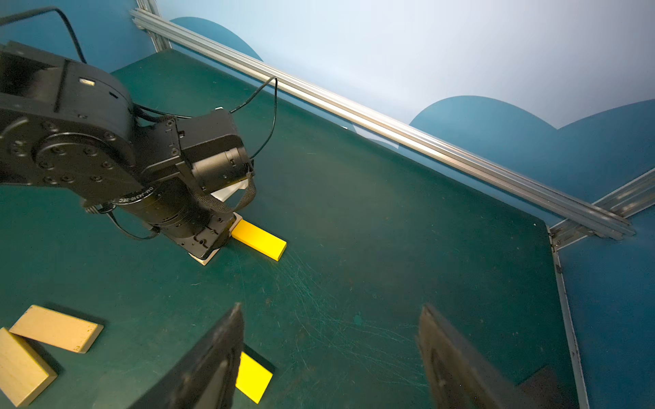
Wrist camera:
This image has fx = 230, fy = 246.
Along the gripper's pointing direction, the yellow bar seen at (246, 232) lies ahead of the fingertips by 27.3 cm.
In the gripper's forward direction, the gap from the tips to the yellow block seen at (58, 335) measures 12.0 cm.
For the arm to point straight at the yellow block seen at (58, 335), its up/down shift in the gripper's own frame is 18.7 cm down.
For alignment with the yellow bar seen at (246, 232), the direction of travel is left.
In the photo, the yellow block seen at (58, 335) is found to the left of the gripper.
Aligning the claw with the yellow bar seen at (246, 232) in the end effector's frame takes 14.4 cm left and 14.5 cm down.
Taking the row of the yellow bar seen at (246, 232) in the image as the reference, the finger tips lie below it.
